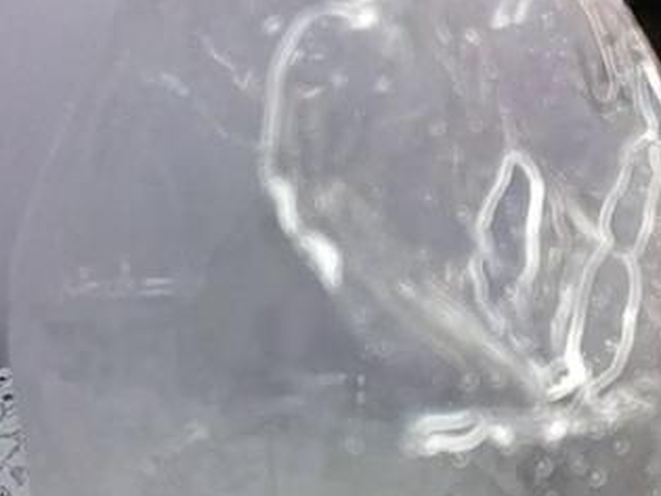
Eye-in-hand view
Operator: How far away from the viewer does the surface at (7,141) sit? In centimeters, please. Digits only.
Robot: 71.4
Operator: Is the surface at (303,295) more remote from the camera than the surface at (26,150)?
Robot: nope
Operator: Say which is nearer to the lens: the surface at (95,7) or the surface at (322,175).
Robot: surface at (322,175)
Operator: Range to the surface at (28,114)? In centimeters, please. Digits only.
Robot: 70.3
Operator: Compute the depth of the surface at (59,118) in camera coordinates. In centimeters, please. Digits only.
Robot: 70.0
Operator: Determine the distance from the surface at (59,118) to the surface at (303,295). In centimeters, please. Digits only.
Robot: 71.8
Operator: distance the surface at (322,175) and the surface at (26,150)
In centimeters, please. Digits only.
Robot: 74.2
